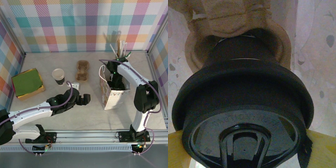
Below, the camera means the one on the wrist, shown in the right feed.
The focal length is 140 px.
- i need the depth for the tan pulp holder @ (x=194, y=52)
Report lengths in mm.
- 129 mm.
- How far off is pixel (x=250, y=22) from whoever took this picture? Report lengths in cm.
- 11 cm.
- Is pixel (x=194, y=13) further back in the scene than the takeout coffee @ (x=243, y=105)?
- Yes.
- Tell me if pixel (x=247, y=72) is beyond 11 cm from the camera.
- No.
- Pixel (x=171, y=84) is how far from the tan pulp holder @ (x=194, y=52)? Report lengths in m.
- 0.04 m.
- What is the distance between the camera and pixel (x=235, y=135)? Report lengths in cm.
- 7 cm.
